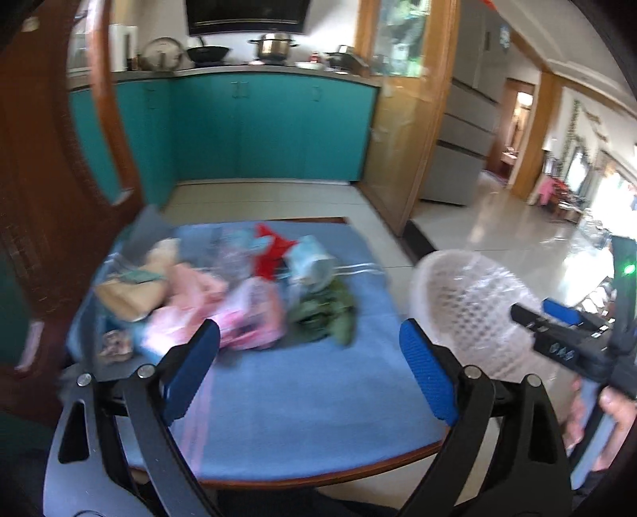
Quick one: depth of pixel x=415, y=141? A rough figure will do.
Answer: Roughly 1.02 m
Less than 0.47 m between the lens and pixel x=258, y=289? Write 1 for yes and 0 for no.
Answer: 1
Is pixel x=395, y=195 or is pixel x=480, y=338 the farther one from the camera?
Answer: Pixel x=395, y=195
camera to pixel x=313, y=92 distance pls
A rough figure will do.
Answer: Roughly 1.24 m
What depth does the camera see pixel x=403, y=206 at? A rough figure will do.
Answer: Roughly 1.18 m
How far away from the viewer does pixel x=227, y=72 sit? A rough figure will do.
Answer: Roughly 1.06 m
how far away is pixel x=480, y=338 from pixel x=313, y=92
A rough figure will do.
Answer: Roughly 1.48 m
